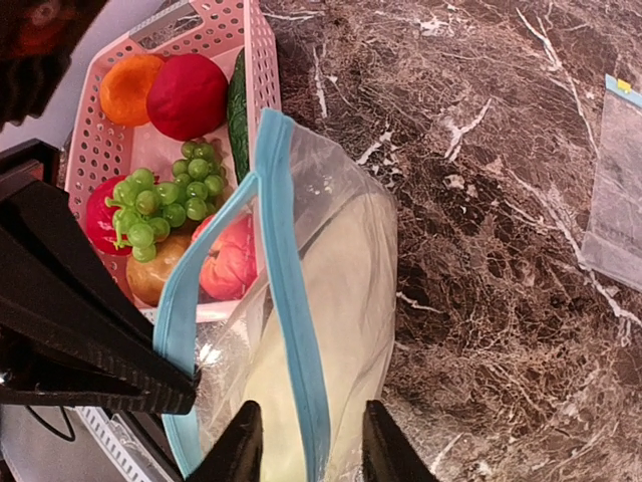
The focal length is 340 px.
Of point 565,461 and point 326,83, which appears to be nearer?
point 565,461

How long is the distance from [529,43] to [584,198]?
0.15m

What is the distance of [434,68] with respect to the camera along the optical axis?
0.859 feet

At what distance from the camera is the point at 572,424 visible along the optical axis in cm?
18.5

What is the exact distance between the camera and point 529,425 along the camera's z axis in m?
0.20

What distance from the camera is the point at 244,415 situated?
0.08m

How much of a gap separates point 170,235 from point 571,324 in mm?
318

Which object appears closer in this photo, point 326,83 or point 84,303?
point 84,303

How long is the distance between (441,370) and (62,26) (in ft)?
0.89

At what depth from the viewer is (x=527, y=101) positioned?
0.764 feet

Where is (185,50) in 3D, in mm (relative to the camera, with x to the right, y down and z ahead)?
(-136, -205, 314)

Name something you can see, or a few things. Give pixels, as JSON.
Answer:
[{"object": "zipper strip", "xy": [291, 331]}]

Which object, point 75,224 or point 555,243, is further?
point 555,243

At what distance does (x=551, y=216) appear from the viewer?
0.711 ft

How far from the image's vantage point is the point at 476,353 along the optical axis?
22.1cm

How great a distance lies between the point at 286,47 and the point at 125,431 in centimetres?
44.3

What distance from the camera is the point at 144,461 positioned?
29.0 cm

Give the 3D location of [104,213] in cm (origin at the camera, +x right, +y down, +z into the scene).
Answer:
(-17.6, -2.4, 25.5)
